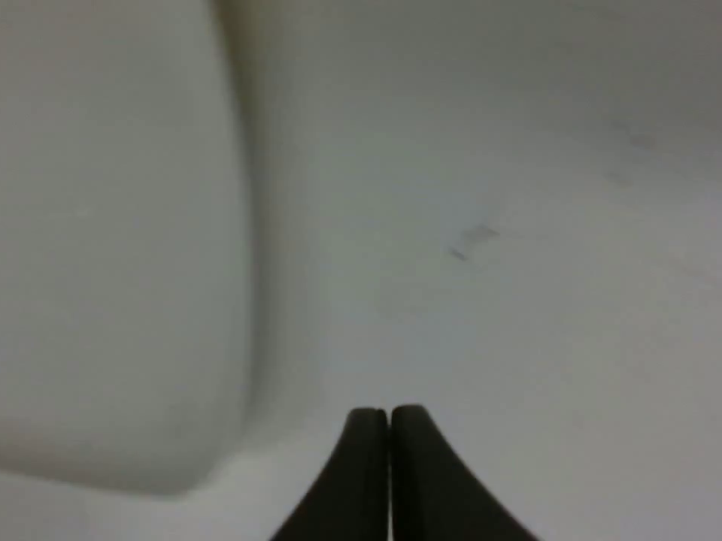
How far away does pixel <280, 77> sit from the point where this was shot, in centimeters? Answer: Somewhere near 25.9 centimeters.
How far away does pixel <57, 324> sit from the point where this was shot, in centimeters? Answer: Estimated at 29.7 centimeters.
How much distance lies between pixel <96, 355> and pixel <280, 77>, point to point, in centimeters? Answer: Looks like 14.0 centimeters.
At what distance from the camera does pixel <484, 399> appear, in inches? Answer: Its depth is about 9.0 inches.
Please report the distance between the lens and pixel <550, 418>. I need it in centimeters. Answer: 22.1 centimeters.
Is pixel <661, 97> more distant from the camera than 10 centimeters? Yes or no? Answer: Yes
